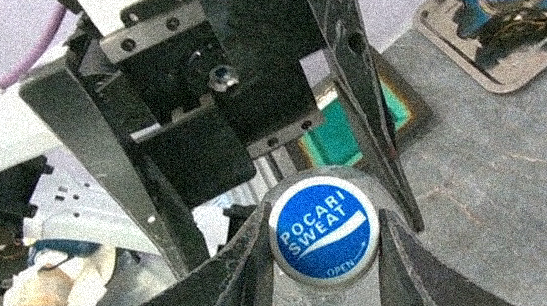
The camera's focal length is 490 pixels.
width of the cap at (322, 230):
2.9 centimetres.
